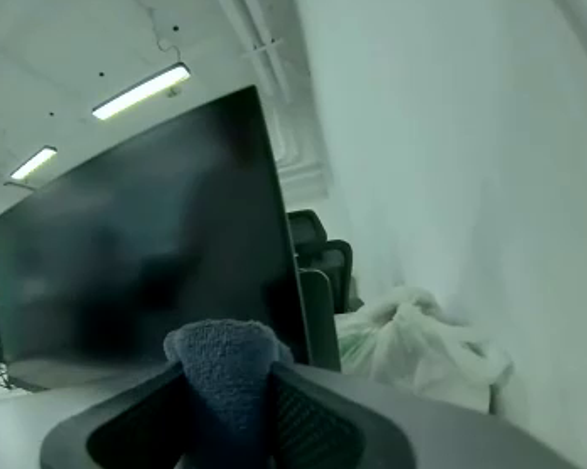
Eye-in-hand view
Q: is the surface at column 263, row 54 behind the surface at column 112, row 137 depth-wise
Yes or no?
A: No.
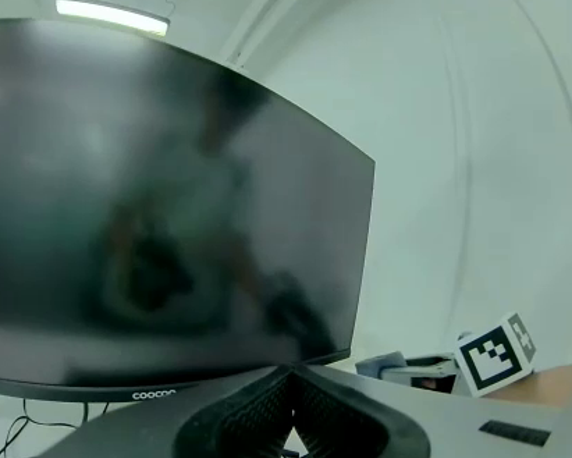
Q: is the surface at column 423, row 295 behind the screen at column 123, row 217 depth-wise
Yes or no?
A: Yes.
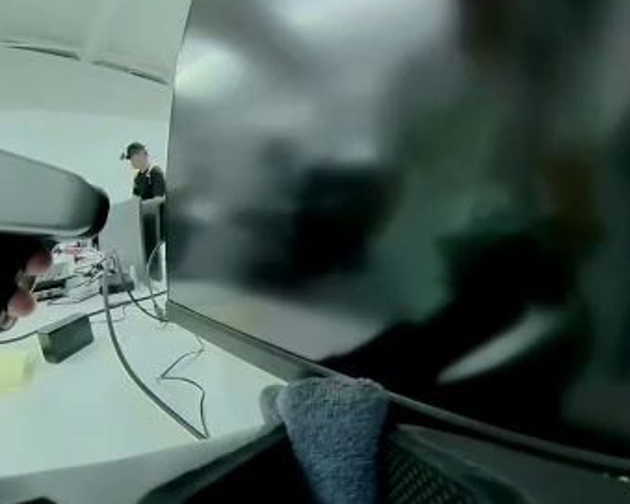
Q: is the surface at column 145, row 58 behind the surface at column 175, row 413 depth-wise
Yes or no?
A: Yes.
